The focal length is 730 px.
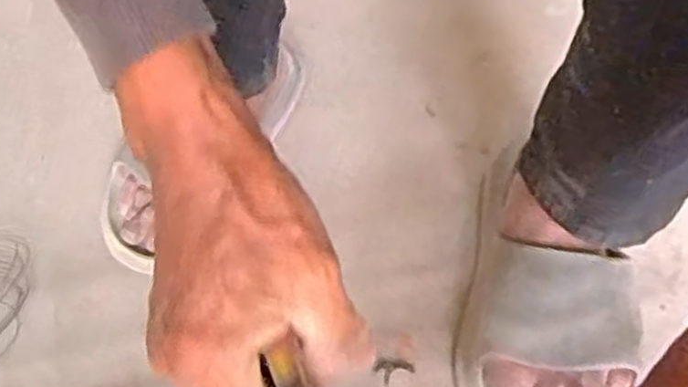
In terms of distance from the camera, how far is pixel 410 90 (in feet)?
2.42

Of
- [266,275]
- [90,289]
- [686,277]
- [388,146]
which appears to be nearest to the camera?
[266,275]

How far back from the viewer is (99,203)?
1.998ft

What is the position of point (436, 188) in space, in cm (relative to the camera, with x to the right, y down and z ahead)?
(7.5, -0.5, 67.1)

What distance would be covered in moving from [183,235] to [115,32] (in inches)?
3.03

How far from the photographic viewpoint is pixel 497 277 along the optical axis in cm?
57.2

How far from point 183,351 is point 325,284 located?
0.05 meters

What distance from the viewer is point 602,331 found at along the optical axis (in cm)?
53.9

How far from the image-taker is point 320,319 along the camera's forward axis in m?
0.26

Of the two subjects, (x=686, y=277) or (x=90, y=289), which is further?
(x=686, y=277)

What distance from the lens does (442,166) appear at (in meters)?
0.68

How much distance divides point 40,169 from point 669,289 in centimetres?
52.9

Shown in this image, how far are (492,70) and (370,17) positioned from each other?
0.450ft

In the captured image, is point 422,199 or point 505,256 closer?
point 505,256

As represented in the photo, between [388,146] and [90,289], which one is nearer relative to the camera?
[90,289]

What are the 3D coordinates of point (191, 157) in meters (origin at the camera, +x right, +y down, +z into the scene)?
(-0.055, -0.013, 0.256)

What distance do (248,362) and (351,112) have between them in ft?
1.61

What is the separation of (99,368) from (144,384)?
0.04 metres

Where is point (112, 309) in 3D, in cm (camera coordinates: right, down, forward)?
(-18.5, 9.4, 56.0)

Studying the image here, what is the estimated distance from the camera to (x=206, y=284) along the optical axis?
24.3 centimetres

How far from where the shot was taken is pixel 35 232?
0.58 m

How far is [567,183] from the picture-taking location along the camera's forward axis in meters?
0.48

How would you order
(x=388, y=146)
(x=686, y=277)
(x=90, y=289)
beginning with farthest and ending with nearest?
(x=388, y=146) > (x=686, y=277) > (x=90, y=289)
